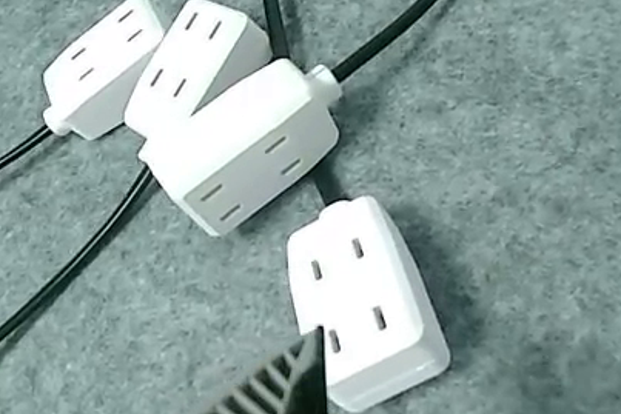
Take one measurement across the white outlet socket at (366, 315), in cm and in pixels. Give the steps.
True size ≈ 4.6 cm
Endpoints: (320, 214), (400, 391)
Size in the image = sqrt((400 - 320)^2 + (391 - 214)^2) = 194 px
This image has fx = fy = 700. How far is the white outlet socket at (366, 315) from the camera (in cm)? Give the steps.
Distance = focal length * true size / size in the image = 700 * 4.6 / 194 = 16.6 cm
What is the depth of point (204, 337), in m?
0.192
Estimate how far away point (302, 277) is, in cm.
16.5
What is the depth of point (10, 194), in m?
0.244
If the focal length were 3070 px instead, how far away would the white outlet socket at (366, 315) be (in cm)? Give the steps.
Distance = focal length * true size / size in the image = 3070 * 4.6 / 194 = 72.8 cm
